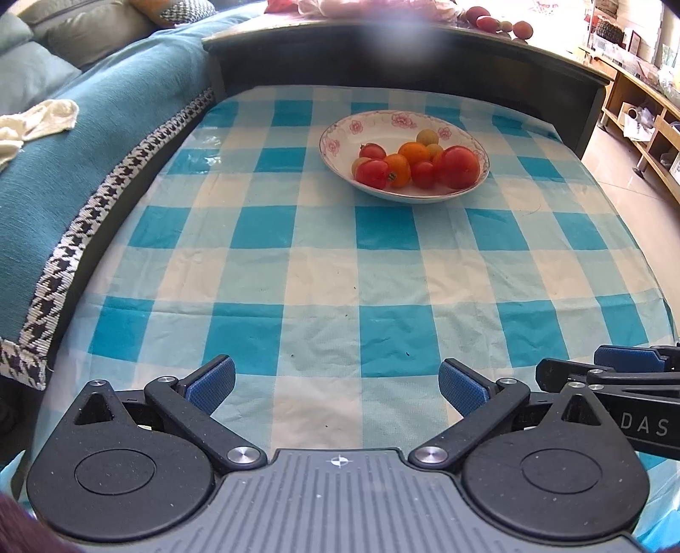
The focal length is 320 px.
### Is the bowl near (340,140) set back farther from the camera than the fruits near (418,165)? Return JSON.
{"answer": true}

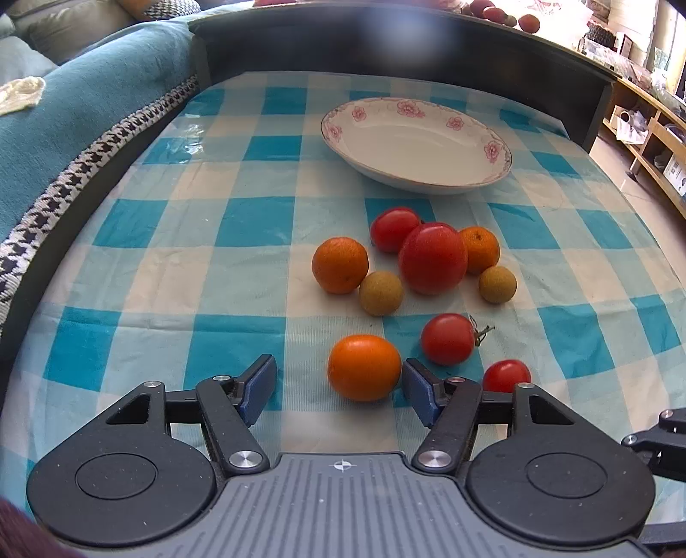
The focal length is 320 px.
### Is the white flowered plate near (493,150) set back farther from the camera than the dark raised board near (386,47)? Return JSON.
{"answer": false}

